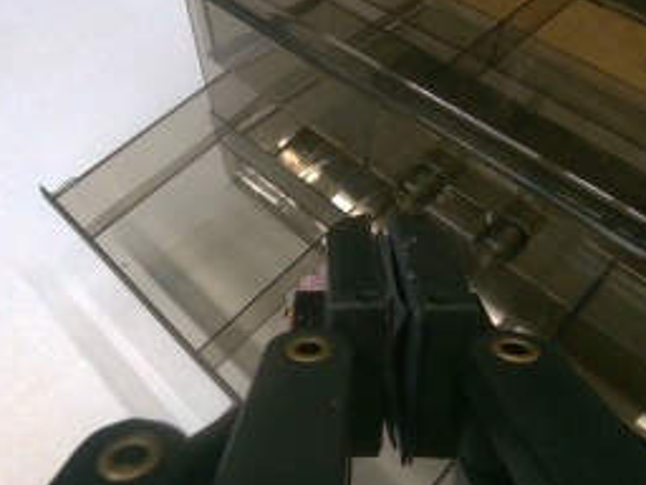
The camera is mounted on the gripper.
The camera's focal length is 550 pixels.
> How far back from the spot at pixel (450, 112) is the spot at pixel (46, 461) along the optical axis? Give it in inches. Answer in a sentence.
Compared with the spot at pixel (450, 112), the spot at pixel (46, 461) is farther from the lens by 2 inches.
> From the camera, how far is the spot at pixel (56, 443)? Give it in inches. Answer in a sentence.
The camera is separated from the spot at pixel (56, 443) by 8 inches.
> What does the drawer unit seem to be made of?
It seems to be made of clear, smoky-tinted plastic.
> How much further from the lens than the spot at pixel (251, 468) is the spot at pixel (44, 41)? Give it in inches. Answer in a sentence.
Behind the spot at pixel (251, 468), at a greater camera distance, sits the spot at pixel (44, 41), by 11 inches.
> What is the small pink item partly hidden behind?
It is partly hidden behind the black gripper.
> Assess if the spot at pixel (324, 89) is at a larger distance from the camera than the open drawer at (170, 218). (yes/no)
no
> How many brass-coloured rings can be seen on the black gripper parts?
Three
